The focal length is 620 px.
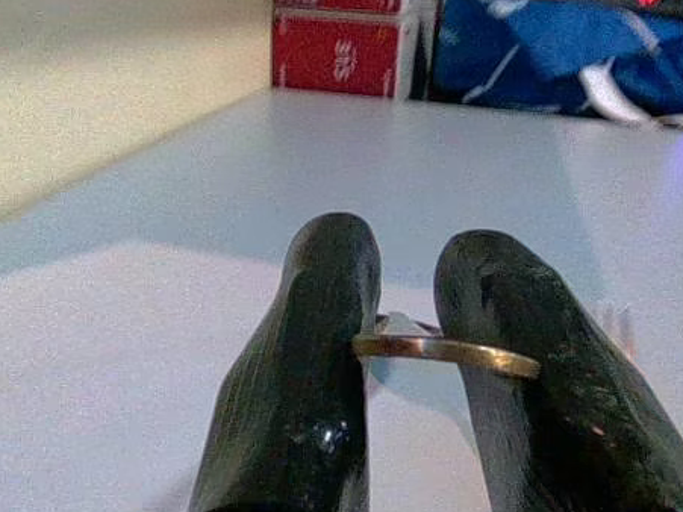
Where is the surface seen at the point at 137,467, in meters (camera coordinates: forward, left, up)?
(0.188, 0.060, -0.062)

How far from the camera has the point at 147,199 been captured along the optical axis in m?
0.39

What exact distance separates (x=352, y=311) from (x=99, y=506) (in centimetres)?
13.7

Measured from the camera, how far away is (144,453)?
19.3 cm

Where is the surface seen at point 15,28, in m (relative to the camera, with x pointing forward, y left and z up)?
(0.357, 0.192, 0.134)

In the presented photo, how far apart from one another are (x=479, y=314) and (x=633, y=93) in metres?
0.74

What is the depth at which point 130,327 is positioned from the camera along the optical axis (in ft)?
0.84

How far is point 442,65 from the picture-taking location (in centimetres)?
79.0

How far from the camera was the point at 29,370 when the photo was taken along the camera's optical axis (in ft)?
0.76

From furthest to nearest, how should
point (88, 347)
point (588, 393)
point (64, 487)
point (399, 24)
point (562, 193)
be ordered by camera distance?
point (399, 24)
point (562, 193)
point (88, 347)
point (64, 487)
point (588, 393)

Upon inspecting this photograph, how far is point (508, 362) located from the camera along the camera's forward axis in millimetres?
64

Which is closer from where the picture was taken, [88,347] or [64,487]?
[64,487]

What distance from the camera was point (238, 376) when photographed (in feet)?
0.22

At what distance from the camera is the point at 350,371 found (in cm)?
6.5

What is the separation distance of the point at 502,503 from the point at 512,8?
0.76 metres

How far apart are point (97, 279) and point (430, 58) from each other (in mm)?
629

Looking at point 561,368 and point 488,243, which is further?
point 488,243

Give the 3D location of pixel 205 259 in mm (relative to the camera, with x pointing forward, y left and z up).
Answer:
(313, 69, -2)

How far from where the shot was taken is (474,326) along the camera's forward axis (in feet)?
0.25

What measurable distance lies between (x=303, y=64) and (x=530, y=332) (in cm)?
73.6

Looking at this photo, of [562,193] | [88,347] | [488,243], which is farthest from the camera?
[562,193]

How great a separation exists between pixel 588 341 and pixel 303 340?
1.21 inches

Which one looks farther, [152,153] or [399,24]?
[399,24]
